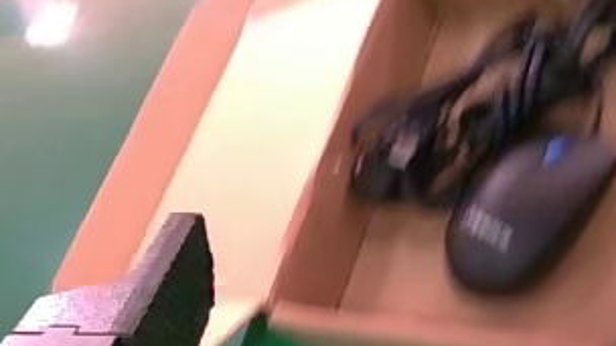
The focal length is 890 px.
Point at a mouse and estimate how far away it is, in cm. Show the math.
Position in the image: (523, 209)
Edge pixels: (464, 286), (585, 135)
Size in pixels = √((585 - 464)² + (286 - 135)²) = 193 px
True size ≈ 10.2 cm
Depth = focal length × true size / size in pixels = 890 × 10.2 / 193 = 47.0 cm
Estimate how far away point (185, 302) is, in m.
0.145
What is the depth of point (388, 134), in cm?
50.2
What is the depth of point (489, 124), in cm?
48.9
